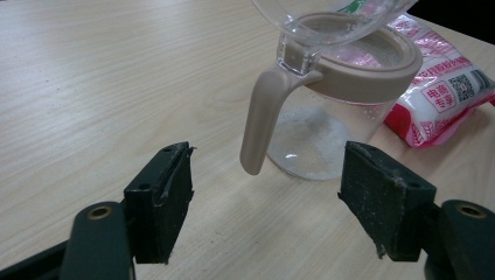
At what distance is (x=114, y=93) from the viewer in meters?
0.230

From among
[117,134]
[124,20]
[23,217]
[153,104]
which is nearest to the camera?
[23,217]

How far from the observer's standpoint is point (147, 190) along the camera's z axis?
0.224 feet

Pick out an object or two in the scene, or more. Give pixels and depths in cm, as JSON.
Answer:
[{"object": "jar", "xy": [345, 83], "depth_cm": 12.3}]

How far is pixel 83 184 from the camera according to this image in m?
0.166

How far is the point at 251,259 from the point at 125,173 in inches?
4.04

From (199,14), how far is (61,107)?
238 mm

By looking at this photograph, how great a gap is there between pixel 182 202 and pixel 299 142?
9.6cm

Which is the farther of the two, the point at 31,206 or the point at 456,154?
the point at 456,154

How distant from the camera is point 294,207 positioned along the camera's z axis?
0.171 metres

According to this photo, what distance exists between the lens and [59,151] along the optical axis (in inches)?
7.14

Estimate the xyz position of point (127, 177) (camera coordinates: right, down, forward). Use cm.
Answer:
(-8.3, 2.6, 17.3)

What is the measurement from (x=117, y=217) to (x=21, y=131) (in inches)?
7.36

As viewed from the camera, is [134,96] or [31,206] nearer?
[31,206]

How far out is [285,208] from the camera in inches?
6.70

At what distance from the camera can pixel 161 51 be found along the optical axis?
0.289m

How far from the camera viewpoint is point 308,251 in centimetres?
15.2

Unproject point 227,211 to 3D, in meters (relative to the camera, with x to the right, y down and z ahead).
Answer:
(-0.013, 0.046, 0.164)
